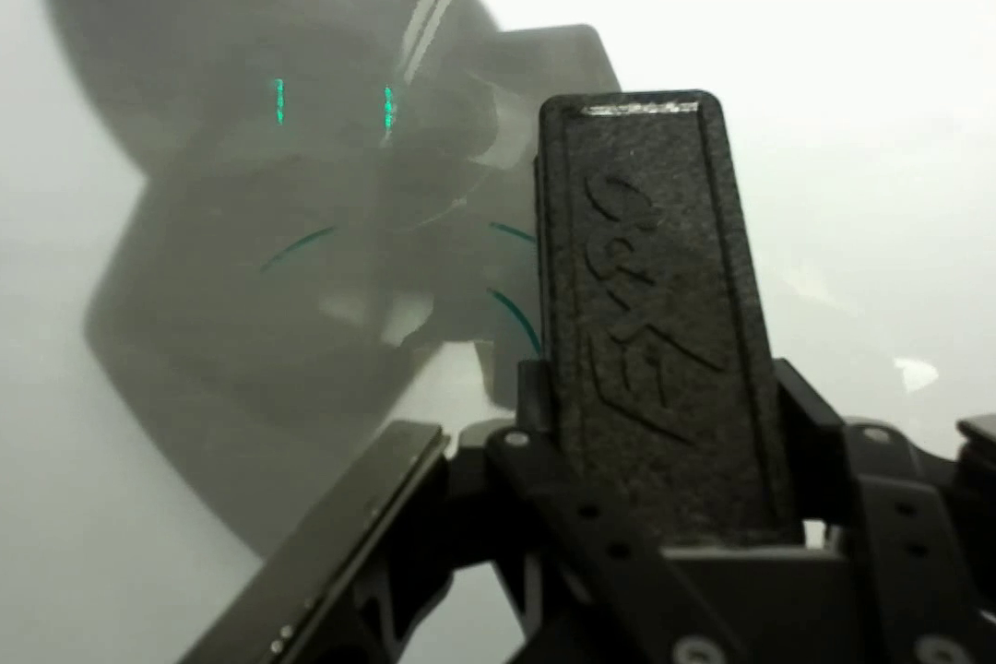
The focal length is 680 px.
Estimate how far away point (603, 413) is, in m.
0.137
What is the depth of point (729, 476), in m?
0.133
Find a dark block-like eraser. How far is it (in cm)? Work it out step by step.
Position in the image: (657, 347)
Endpoints: (544, 343), (759, 305)
Size in the image = √((759 - 544)² + (343 - 305)²) = 218 px
Actual size ≈ 4.7 cm
Depth = focal length · actual size / size in the image = 680 · 4.7 / 218 = 14.7 cm
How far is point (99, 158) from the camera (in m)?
0.230
